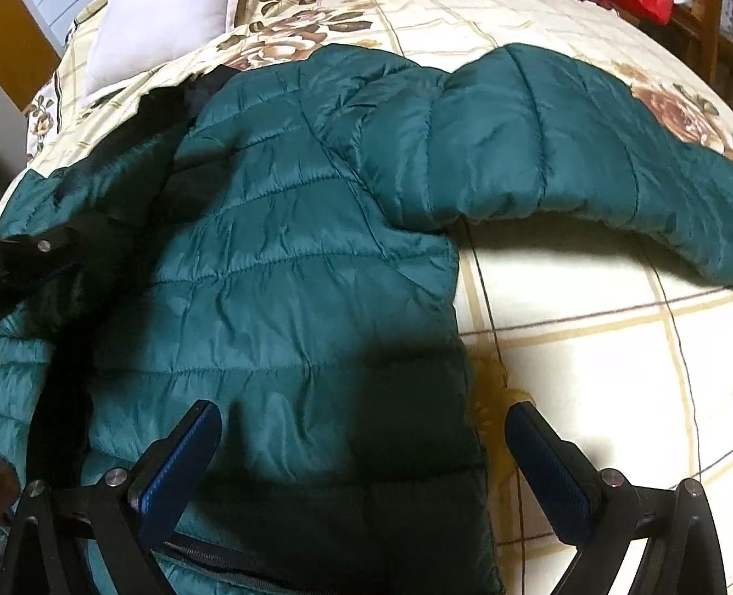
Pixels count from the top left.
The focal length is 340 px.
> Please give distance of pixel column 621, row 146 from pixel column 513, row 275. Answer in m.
around 0.086 metres
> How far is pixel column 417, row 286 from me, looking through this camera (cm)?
around 14.0 centimetres
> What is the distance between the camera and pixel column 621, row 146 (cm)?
around 10.6 centimetres
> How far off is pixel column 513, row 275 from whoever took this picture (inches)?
around 6.2 inches
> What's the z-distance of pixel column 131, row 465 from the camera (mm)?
around 117 millimetres
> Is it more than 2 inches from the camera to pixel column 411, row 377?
yes
